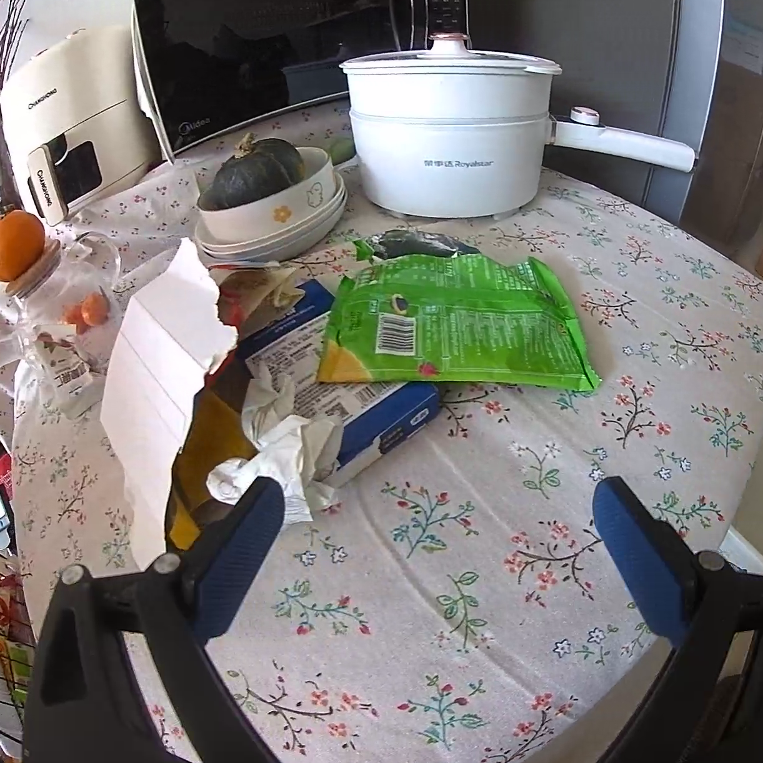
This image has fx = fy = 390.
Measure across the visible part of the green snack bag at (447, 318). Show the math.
True size ≈ 18.3 cm
Endpoints: (329, 314), (580, 324)
Apparent size = √((580 - 329)² + (324 - 314)²) = 251 px
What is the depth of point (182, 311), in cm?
18.2
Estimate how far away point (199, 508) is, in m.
0.18
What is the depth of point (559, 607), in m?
0.17
